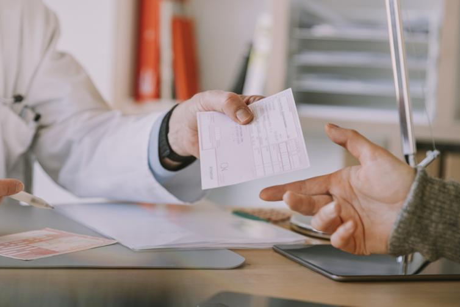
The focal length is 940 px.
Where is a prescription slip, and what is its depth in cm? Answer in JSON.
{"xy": [36, 244], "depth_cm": 106.4}
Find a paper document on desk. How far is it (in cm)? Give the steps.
Pixel: (177, 226)
Edge pixels: (56, 209), (303, 238)
Apparent size = √((303 - 56)² + (238 - 209)²) = 249 px
Actual size ≈ 31.7 cm
Depth = focal length · actual size / apparent size = 940 · 31.7 / 249 = 119.7 cm
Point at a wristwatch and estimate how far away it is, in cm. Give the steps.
Pixel: (168, 148)
Edge pixels: (162, 118), (177, 170)
Apparent size = √((177 - 162)² + (170 - 118)²) = 54 px
Actual size ≈ 7.5 cm
Depth = focal length · actual size / apparent size = 940 · 7.5 / 54 = 130.6 cm
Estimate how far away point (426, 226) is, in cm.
96.9
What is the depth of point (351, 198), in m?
1.021
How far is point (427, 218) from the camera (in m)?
0.967
